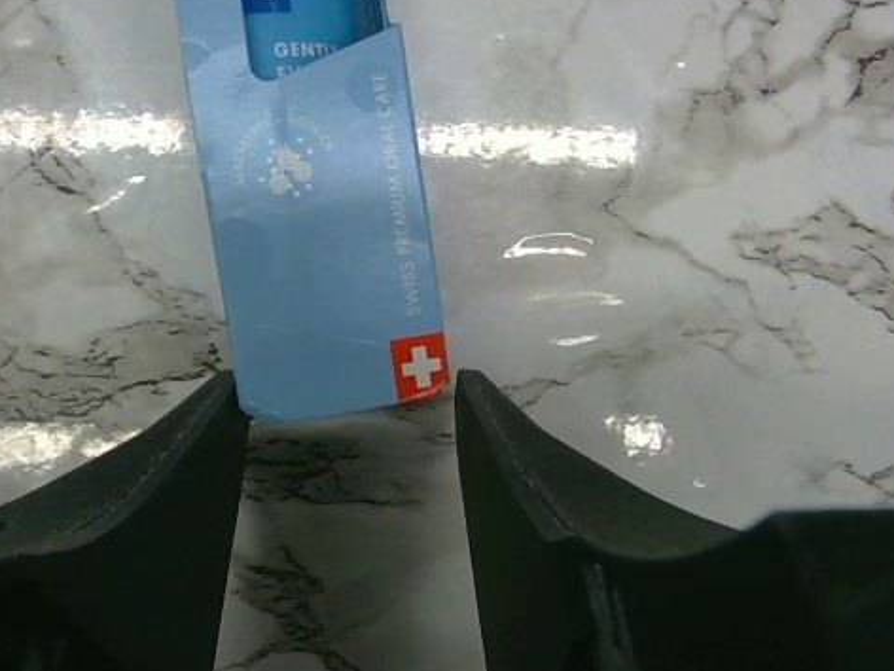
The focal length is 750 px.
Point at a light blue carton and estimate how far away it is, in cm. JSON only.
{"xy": [309, 162], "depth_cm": 12.1}
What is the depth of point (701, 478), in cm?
16.9
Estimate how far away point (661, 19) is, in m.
0.163
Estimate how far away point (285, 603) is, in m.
0.159
